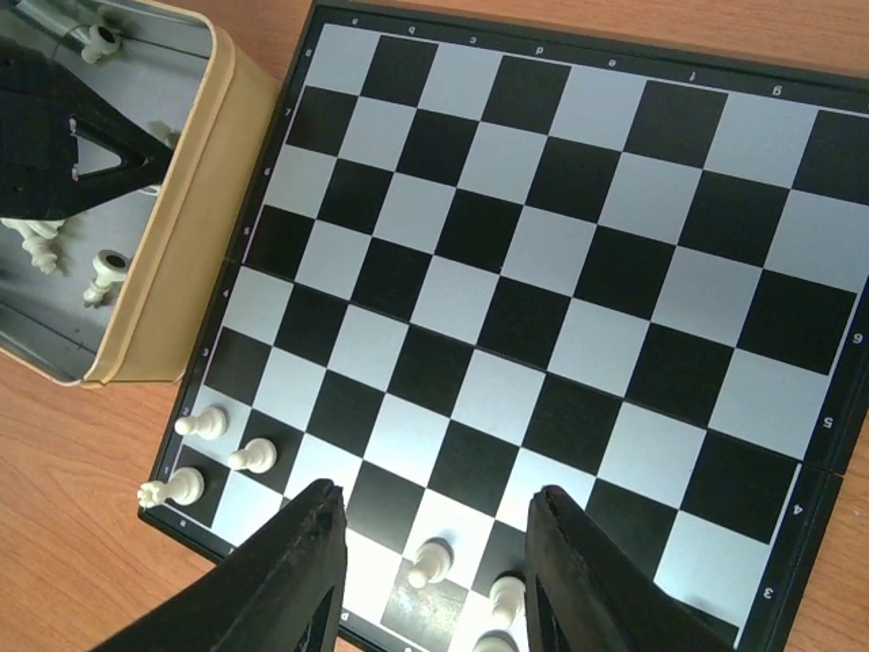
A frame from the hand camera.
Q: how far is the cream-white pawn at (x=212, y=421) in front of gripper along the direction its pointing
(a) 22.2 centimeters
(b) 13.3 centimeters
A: b
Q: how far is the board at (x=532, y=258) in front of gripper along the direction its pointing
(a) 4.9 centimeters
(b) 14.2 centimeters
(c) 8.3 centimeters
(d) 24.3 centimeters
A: b
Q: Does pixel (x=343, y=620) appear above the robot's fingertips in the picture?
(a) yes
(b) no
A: b
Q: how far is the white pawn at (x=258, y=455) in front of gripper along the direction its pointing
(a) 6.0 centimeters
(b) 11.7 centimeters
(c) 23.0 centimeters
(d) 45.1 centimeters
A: b
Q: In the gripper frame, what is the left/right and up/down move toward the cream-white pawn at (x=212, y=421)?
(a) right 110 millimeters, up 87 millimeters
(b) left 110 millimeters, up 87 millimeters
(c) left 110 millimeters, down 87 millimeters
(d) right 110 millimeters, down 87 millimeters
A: c
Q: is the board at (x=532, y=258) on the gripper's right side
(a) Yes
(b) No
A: a
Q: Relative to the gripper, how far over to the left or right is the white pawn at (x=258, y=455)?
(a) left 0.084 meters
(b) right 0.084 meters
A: a
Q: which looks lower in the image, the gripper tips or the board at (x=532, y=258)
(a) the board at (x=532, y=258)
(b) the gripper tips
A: b
